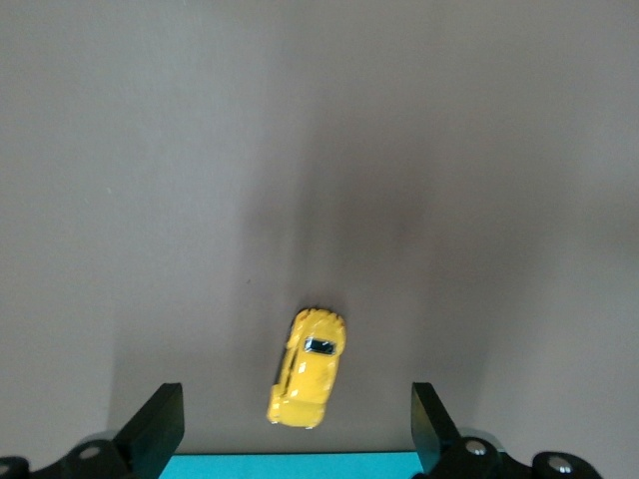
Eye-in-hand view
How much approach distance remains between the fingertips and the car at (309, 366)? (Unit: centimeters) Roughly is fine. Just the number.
14

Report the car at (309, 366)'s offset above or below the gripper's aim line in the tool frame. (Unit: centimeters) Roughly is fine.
5 down

